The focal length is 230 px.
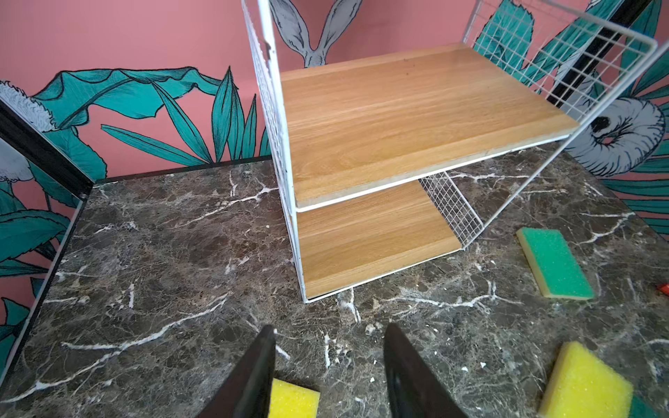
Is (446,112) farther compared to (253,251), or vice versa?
(253,251)

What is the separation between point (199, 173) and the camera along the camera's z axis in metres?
0.525

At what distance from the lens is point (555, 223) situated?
47.3cm

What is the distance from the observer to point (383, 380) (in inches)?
12.71

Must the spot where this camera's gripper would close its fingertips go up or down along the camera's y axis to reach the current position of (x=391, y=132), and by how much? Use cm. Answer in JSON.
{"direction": "up", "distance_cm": 11.4}

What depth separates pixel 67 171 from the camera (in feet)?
1.586

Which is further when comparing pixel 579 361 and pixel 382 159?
pixel 579 361

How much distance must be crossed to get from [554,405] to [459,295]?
14.9cm

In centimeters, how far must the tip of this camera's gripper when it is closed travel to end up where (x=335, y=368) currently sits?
29.0

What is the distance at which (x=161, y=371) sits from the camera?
324mm

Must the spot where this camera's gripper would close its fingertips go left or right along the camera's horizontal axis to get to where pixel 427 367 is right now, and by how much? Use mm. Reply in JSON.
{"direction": "right", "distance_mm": 31}

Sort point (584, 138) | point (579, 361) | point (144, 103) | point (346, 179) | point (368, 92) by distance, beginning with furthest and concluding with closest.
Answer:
point (584, 138)
point (144, 103)
point (579, 361)
point (368, 92)
point (346, 179)

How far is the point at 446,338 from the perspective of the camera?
13.90 inches

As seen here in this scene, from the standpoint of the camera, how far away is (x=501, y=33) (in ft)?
1.650

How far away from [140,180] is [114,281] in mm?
212

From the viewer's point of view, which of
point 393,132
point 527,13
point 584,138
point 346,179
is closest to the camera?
point 346,179

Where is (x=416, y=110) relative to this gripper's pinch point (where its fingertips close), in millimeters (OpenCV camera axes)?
(95, -141, 154)

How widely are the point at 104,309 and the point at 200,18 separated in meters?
0.454

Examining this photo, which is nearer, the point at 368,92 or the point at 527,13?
the point at 368,92

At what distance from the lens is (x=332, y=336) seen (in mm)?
352

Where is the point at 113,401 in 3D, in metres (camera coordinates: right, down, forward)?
(-0.279, 0.243, 0.305)

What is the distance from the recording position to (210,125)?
0.504 m

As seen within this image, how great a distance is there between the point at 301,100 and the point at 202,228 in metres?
0.323

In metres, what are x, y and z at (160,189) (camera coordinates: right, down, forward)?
(-0.355, -0.024, 0.500)

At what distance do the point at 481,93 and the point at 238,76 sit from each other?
1.320 feet

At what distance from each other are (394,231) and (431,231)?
0.231ft

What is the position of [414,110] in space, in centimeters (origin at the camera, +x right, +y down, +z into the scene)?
(9.2, -9.0, 24.8)
